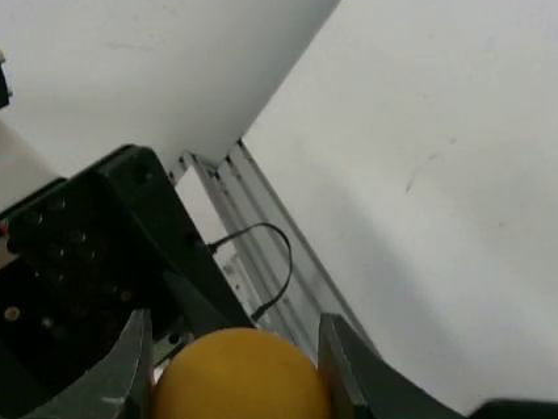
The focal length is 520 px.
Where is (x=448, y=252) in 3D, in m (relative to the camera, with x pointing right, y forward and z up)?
(0.138, 0.426, -0.036)

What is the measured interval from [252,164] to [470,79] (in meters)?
0.29

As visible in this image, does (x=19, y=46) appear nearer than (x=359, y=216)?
No

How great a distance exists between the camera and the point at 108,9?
0.64 meters

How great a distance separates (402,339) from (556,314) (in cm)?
12.0

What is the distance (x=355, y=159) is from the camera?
1.747 ft

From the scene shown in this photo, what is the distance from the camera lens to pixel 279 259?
573 millimetres

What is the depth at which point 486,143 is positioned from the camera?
1.420ft

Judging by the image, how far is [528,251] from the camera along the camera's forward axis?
381mm

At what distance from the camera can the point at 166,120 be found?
0.77 meters

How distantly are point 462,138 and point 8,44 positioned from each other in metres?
0.53

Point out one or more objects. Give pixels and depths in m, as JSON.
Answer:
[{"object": "yellow-orange cap", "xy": [240, 418], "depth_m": 0.088}]

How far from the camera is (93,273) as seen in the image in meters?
0.20

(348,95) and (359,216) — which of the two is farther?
(348,95)

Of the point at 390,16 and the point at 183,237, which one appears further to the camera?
the point at 390,16

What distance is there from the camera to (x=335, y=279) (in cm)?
50.3

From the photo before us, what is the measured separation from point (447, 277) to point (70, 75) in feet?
1.74

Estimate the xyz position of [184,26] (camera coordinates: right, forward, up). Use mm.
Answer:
(-126, 693, 241)
